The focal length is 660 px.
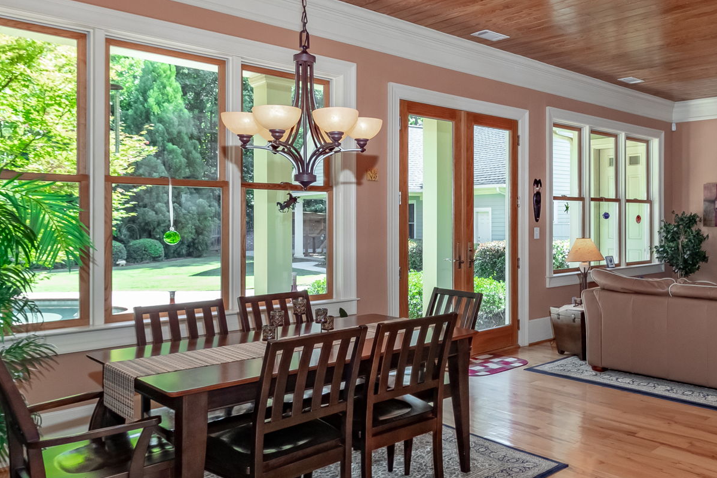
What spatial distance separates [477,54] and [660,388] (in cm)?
336

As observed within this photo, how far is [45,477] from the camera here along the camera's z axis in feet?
7.40

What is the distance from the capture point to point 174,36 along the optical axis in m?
4.38

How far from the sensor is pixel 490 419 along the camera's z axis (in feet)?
13.8

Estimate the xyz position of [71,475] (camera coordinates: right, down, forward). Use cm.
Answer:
(-98, 82, 239)

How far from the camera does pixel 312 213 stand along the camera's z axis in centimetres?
507

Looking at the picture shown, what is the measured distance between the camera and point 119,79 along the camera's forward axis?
14.0 feet

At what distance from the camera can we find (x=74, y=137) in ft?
13.5

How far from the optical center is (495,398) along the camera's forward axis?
4669mm

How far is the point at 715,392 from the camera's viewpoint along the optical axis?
4520 mm

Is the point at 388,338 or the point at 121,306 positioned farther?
the point at 121,306

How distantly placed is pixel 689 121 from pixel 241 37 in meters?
6.50

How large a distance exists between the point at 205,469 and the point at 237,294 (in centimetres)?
208

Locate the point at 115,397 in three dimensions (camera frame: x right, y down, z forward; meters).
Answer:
(-0.96, 0.64, 2.76)

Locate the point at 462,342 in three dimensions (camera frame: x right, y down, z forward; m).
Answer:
(0.53, 0.52, 3.24)

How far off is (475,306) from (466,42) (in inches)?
126

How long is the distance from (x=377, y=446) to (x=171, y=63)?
288 centimetres

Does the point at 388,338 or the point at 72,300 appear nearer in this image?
the point at 388,338

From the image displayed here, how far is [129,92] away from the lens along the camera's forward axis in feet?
14.1

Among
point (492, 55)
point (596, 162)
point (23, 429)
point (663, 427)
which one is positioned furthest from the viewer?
point (596, 162)

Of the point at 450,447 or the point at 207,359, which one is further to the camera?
the point at 450,447

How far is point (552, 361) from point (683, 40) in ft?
10.3

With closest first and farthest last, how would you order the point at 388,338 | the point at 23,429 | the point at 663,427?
1. the point at 23,429
2. the point at 388,338
3. the point at 663,427
